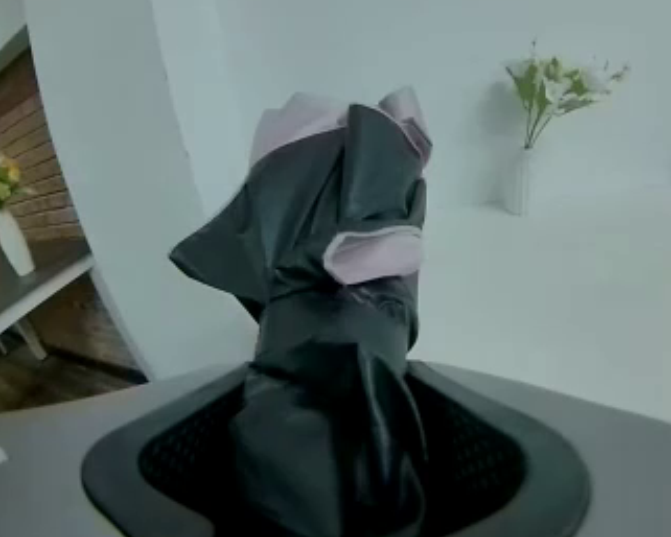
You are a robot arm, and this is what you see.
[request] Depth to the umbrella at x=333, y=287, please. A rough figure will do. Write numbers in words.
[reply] Eleven centimetres.
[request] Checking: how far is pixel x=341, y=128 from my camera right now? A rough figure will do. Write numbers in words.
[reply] Twelve centimetres.
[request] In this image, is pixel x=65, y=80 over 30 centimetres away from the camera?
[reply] Yes.
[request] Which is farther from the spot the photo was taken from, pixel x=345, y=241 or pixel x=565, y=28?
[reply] Pixel x=565, y=28.
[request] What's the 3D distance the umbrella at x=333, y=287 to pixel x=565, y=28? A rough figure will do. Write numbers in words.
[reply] Sixty-seven centimetres.
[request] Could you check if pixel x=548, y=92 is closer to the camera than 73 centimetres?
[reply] Yes.
